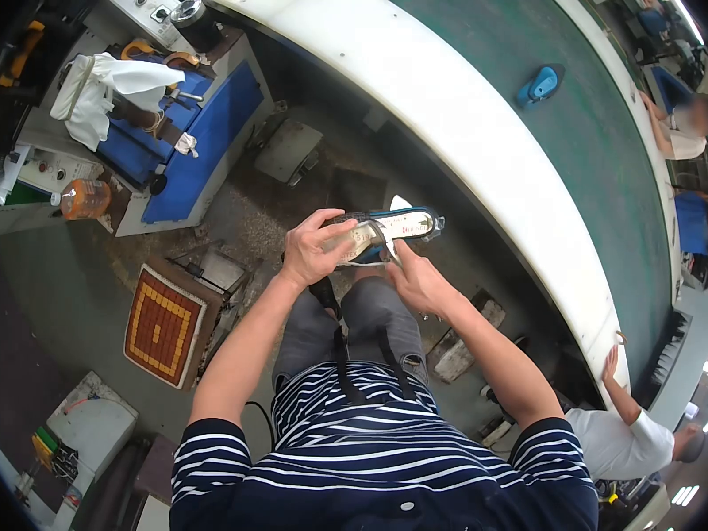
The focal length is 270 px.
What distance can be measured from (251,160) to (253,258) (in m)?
0.454

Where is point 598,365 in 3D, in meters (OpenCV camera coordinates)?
(1.059, 0.440, 0.757)

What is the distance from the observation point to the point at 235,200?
1156 millimetres

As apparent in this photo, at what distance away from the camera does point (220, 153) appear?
0.832m

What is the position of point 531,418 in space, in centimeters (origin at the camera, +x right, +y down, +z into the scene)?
(25.4, 22.3, 28.5)

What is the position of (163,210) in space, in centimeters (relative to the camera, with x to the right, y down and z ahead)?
(-61.9, -17.5, 71.4)

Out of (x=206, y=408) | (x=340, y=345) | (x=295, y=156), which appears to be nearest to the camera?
(x=206, y=408)

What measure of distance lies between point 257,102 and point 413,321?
922 millimetres

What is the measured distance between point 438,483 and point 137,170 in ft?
2.819

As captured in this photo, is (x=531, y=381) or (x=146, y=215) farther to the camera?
(x=146, y=215)

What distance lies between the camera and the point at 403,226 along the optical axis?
473mm

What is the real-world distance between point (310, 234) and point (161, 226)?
700mm

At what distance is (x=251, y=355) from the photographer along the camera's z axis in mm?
366

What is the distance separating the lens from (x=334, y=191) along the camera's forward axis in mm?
1211

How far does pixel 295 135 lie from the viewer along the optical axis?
1003mm

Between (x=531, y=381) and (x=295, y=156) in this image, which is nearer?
(x=531, y=381)

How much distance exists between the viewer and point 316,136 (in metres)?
0.996

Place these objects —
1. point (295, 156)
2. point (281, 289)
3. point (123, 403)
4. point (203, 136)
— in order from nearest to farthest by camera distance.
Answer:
1. point (281, 289)
2. point (203, 136)
3. point (295, 156)
4. point (123, 403)

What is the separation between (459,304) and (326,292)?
94.7cm

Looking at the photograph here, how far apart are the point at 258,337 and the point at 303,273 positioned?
11.9 cm

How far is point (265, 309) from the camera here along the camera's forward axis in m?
0.390

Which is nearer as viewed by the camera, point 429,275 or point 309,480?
point 309,480

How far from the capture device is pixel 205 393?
11.75 inches
